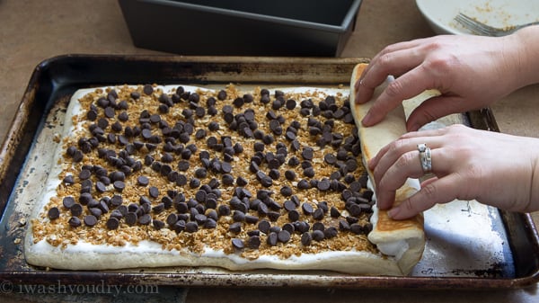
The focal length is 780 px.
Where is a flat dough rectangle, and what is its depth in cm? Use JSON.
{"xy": [181, 255], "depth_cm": 68.2}
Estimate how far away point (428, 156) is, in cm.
62.8
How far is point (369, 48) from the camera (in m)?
0.948
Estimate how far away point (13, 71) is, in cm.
90.4
